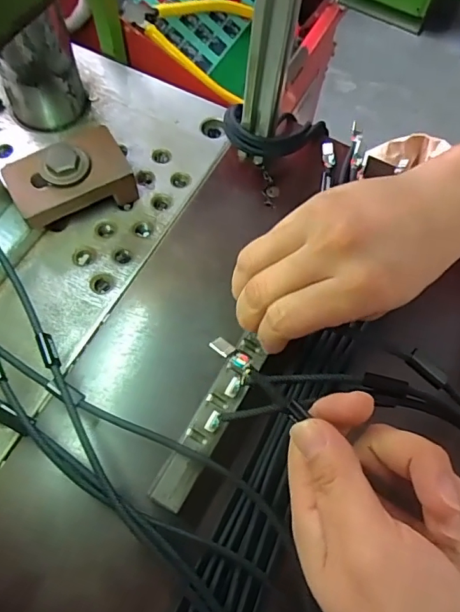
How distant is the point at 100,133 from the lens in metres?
0.33

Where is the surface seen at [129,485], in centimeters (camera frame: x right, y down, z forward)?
(-5.5, 9.8, 26.2)

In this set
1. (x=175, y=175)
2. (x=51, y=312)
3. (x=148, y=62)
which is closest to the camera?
(x=51, y=312)

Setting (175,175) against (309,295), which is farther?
(175,175)

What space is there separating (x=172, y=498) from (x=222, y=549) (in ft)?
0.11

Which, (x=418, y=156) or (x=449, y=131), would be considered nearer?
(x=418, y=156)

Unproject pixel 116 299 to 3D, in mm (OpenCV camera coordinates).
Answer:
(-72, -4, 307)

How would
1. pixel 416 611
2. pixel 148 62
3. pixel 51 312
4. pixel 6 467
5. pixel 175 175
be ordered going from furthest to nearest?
1. pixel 148 62
2. pixel 175 175
3. pixel 51 312
4. pixel 6 467
5. pixel 416 611

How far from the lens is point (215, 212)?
0.34 m

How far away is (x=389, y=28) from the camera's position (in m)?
1.78

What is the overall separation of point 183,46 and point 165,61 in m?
0.04

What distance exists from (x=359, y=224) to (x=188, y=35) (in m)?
0.34

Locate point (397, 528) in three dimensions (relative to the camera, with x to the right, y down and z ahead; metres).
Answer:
(0.058, 0.077, 0.165)

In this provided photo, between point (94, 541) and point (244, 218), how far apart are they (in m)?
0.22

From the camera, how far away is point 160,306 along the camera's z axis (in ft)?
1.00

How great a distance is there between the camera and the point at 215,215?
341mm

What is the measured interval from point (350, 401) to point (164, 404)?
12.6 centimetres

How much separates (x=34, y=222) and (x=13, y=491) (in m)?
0.16

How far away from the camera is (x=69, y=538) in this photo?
24.9 cm

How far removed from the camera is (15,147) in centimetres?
36.0

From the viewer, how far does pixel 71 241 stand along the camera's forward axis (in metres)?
0.33

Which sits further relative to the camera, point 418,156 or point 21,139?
point 418,156

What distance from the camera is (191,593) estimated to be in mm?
224
